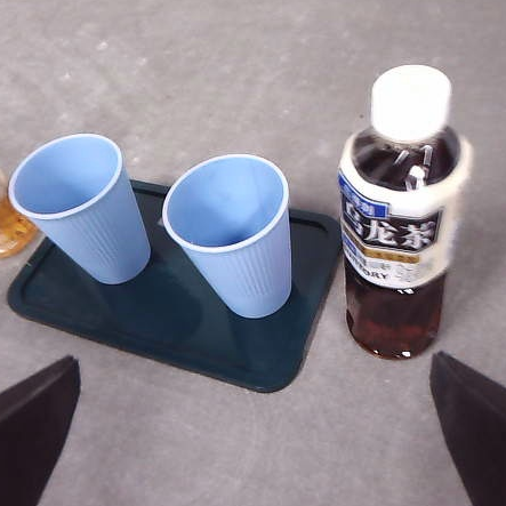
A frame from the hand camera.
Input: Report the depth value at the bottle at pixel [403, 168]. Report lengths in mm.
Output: ~226 millimeters
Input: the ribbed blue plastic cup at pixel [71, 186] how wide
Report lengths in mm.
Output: ~74 millimeters
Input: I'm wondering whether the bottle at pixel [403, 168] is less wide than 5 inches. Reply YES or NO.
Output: YES
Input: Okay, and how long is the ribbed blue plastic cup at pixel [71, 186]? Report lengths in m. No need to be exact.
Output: ~0.12 meters
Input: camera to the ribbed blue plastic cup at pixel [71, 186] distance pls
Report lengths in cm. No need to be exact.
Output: ~41 centimeters
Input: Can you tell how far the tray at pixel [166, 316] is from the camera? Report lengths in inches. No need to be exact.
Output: ~16 inches
